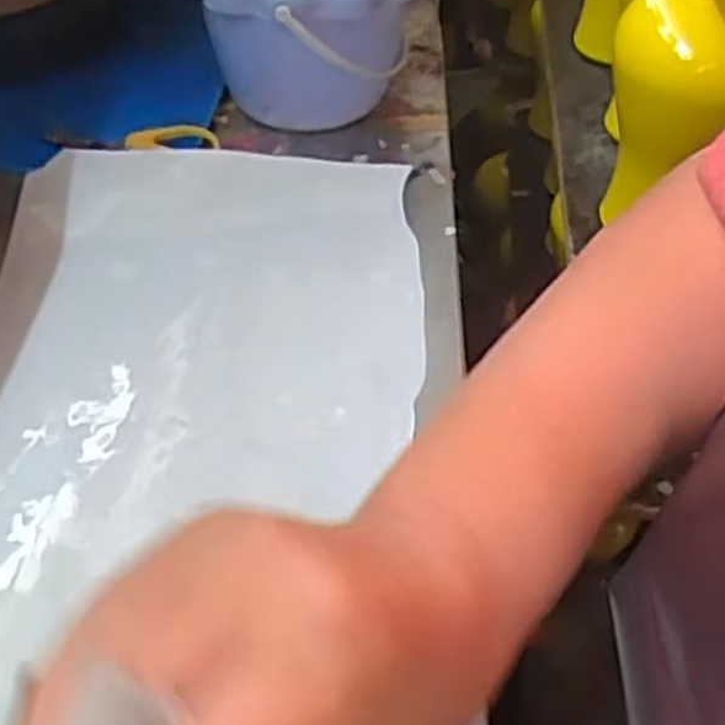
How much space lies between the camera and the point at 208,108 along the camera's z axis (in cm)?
65.4

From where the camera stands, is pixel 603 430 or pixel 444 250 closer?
pixel 603 430

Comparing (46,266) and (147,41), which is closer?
(46,266)

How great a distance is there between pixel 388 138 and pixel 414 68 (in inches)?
3.66

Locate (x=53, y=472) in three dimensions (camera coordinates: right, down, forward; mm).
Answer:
(-140, 49, 445)

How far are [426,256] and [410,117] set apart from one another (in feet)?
0.467

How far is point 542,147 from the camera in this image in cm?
122.1

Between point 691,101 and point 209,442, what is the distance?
13.62 inches

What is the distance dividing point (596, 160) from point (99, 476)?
1.554ft

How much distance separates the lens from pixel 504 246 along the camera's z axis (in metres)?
1.190

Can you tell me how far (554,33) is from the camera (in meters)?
0.919

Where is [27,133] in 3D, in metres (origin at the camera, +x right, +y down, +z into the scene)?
(-0.210, -0.144, 0.607)

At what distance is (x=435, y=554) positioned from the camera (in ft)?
0.852

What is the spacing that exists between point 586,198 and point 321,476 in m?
0.350

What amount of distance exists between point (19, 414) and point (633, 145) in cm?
40.2

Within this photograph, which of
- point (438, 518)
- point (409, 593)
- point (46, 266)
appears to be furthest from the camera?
point (46, 266)

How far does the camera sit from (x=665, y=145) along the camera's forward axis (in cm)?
60.8

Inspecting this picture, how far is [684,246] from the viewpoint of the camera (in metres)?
0.349

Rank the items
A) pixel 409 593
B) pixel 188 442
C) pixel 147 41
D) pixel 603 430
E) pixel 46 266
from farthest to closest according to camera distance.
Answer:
1. pixel 147 41
2. pixel 46 266
3. pixel 188 442
4. pixel 603 430
5. pixel 409 593

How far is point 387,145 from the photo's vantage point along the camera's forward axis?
2.067ft

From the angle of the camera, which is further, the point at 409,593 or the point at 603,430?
the point at 603,430

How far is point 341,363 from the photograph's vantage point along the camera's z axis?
49.5 cm

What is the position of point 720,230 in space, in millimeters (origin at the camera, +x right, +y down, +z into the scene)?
(126, -47, 346)
